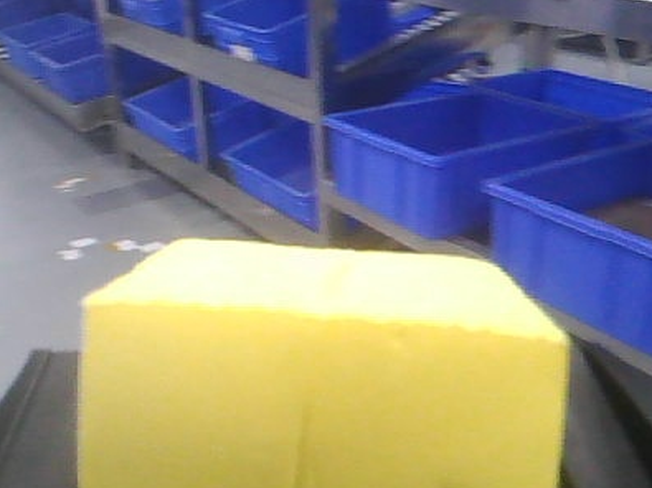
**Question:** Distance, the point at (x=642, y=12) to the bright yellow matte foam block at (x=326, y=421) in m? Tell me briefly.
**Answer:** ~1.09 m

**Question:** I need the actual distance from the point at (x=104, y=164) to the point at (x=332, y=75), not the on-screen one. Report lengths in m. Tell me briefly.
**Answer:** Around 1.66 m, point to point.

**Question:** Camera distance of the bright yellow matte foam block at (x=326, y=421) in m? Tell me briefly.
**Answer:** About 0.09 m from the camera.

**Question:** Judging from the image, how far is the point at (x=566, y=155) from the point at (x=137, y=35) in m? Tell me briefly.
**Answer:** Straight line: 1.72 m.

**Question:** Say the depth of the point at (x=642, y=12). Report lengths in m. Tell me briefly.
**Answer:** 1.05 m, roughly.

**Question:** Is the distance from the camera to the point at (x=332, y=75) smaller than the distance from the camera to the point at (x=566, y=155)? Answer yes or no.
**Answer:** no

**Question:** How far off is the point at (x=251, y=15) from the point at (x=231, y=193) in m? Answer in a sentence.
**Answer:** My estimate is 0.55 m.

